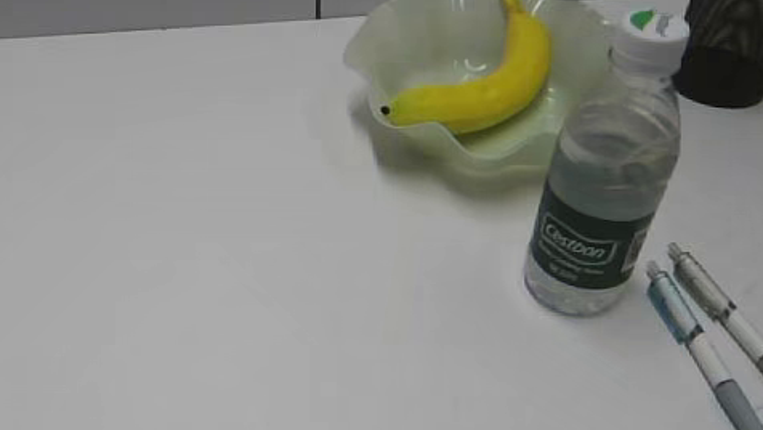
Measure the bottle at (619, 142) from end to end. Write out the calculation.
Real size: about 16.7 cm
Endpoints: (563, 311), (662, 13)
Apparent size = sqrt((662 - 563)^2 + (311 - 13)^2) = 314 px
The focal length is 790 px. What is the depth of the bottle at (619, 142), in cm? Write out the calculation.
Depth = focal length * real size / apparent size = 790 * 16.7 / 314 = 42.0 cm
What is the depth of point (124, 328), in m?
0.460
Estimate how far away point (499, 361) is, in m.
0.442
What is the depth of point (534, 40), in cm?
60.4
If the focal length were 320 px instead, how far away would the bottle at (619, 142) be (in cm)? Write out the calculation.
Depth = focal length * real size / apparent size = 320 * 16.7 / 314 = 17.0 cm
